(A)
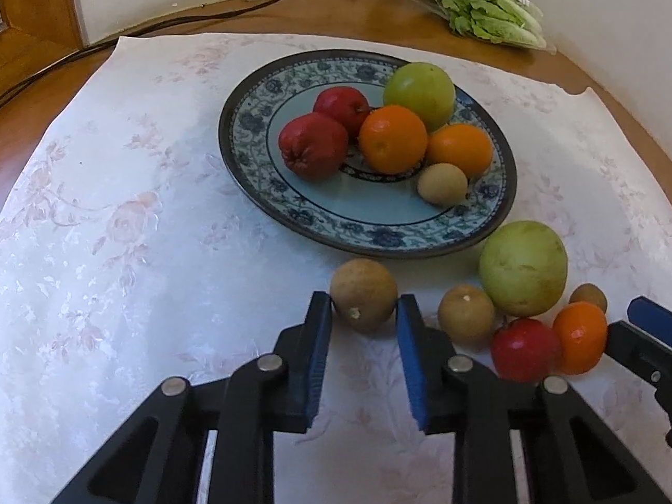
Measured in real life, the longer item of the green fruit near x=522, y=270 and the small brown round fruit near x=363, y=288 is the green fruit.
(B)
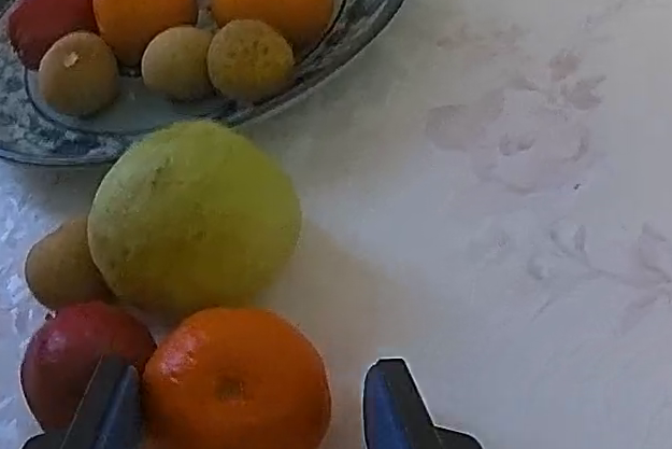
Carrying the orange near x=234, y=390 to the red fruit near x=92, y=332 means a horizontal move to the left in the frame.
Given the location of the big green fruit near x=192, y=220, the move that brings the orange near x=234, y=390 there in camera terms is 0.01 metres left, 0.03 metres up and 0.02 metres forward.
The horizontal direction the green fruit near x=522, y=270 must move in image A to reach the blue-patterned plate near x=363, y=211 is left.
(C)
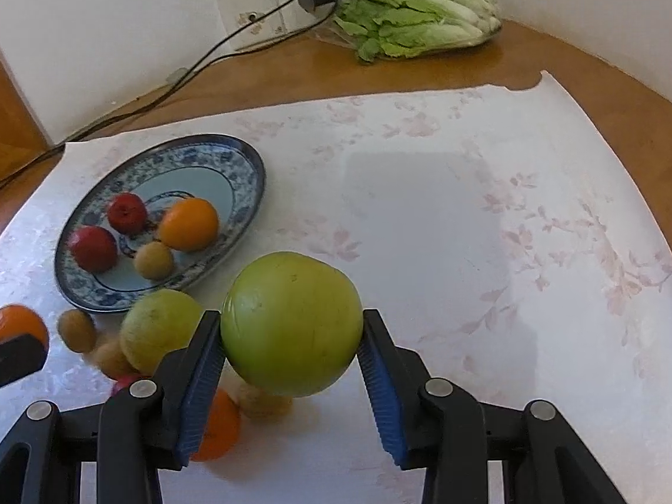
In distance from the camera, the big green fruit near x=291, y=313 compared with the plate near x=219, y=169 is closer.
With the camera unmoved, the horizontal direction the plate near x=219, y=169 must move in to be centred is right.
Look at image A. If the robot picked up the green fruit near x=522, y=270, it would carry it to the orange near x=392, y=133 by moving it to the left in the frame.
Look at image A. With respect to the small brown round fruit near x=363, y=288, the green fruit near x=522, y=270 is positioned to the right in the frame.
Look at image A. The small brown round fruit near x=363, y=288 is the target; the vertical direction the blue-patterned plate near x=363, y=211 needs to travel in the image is down.
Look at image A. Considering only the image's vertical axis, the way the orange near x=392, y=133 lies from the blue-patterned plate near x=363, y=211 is up.
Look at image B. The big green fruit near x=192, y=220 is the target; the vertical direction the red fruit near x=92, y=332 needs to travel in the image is up.
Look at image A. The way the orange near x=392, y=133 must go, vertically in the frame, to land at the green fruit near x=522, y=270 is down.
